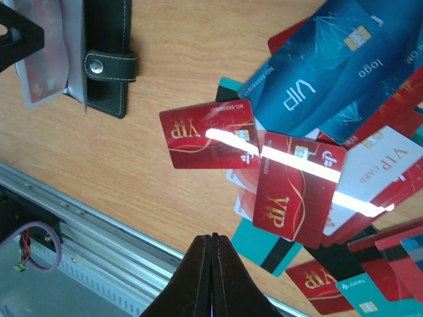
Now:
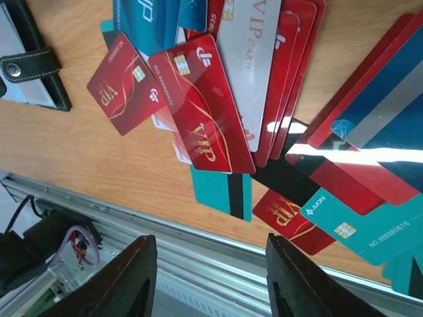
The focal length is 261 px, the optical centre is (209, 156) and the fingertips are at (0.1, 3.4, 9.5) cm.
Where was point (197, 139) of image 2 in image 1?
[273, 206]
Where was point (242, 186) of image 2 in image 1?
[289, 250]
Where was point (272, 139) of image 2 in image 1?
[347, 231]
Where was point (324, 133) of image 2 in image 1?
[392, 242]
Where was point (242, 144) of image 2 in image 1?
[319, 226]
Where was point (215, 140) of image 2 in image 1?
[293, 214]
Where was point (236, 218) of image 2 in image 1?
[264, 271]
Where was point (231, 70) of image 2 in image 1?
[345, 176]
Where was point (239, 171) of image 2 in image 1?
[301, 242]
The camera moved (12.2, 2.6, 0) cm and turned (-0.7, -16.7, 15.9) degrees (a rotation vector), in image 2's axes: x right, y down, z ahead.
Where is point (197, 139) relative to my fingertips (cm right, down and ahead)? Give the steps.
Same point in image 1: (273, 206)
Lens distortion: small
With the camera's turn undone = (273, 206) rotated by (0.7, 16.7, -15.9) degrees = (374, 176)
Shift in x = 374 - 197 = 177 px
Pixels from centre = 374 - 209 = 165 px
Depth = (focal length · move right - pixels from centre · move ahead) / shift = (261 · 12.2 - 165 · 0) / 177 = (3184.2 - 0) / 177 = 3184.2 / 177 = 18.0 cm
Right of the camera = (x - centre x) · depth / focal length = (197 - 209) · 18.0 / 261 = -0.8 cm
Down from the camera = (y - centre y) · depth / focal length = (139 - 156) · 18.0 / 261 = -1.2 cm
From the fingertips = (right, down, depth) - fingertips = (-0.8, -1.2, 18.0) - (0.1, 3.4, 9.5) = (-0.9, -4.6, 8.5) cm
Between the fingers? no
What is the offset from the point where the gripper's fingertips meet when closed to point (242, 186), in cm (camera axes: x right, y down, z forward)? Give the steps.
Same point in image 1: (289, 250)
Lens distortion: small
With the camera's turn undone = (289, 250) rotated by (0.7, 16.7, -15.9) degrees = (410, 220)
Shift in x = 410 - 242 = 168 px
Pixels from centre = 410 - 209 = 201 px
Depth = (focal length · move right - pixels from centre · move ahead) / shift = (261 · 12.2 - 201 · 0) / 168 = (3184.2 - 0) / 168 = 3184.2 / 168 = 19.0 cm
Right of the camera = (x - centre x) · depth / focal length = (242 - 209) · 19.0 / 261 = 2.4 cm
Down from the camera = (y - centre y) · depth / focal length = (186 - 156) · 19.0 / 261 = 2.2 cm
From the fingertips = (right, down, depth) - fingertips = (2.4, 2.2, 19.0) - (0.1, 3.4, 9.5) = (2.3, -1.2, 9.5) cm
Between the fingers? no
